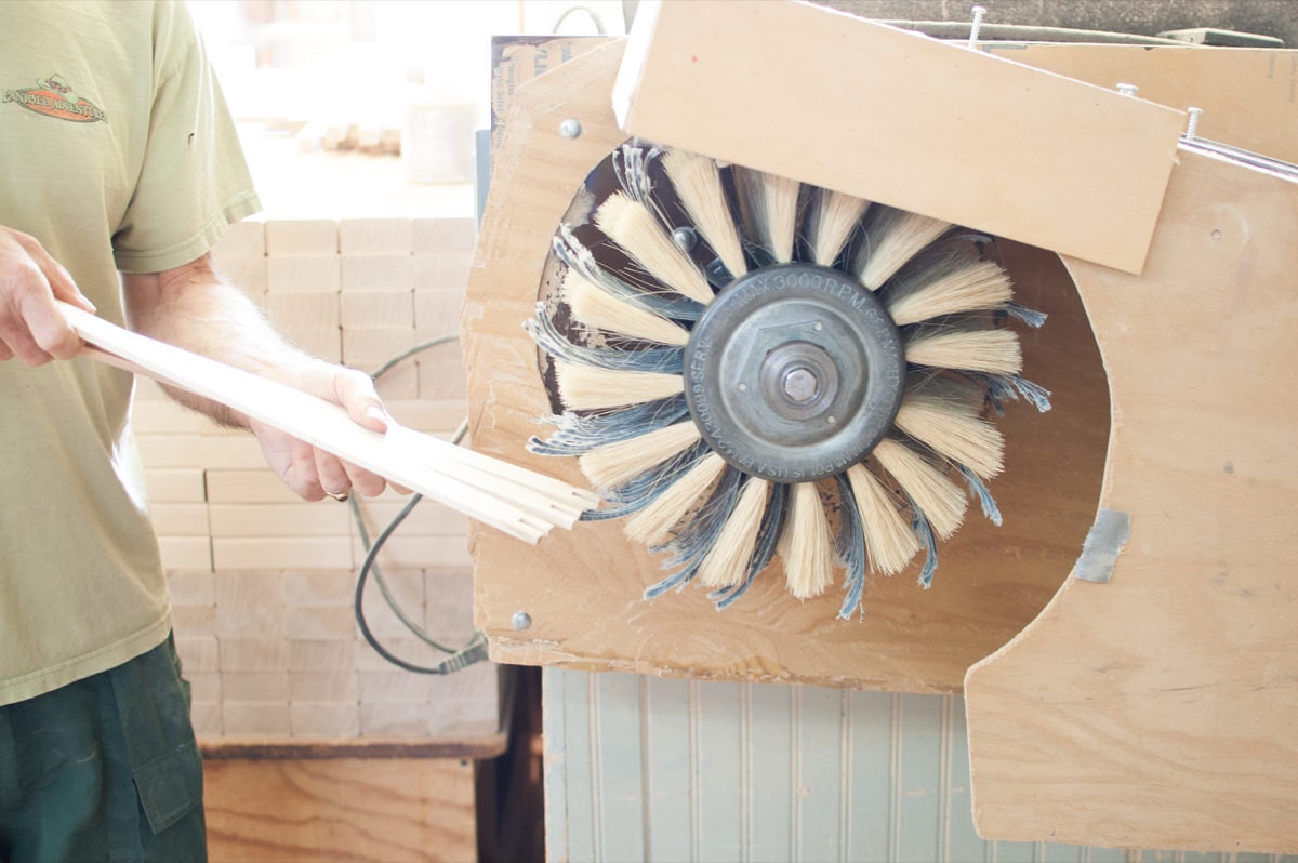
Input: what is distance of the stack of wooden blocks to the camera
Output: 1675mm.
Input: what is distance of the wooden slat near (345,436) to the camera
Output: 980mm.
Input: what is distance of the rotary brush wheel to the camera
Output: 942mm.
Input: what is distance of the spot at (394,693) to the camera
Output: 1721mm.
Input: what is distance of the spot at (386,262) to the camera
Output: 1609mm.
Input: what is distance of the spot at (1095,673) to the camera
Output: 938mm.
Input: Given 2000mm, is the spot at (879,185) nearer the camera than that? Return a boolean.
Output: true
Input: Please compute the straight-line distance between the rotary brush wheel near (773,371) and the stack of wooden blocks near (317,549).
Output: Just about 863mm.
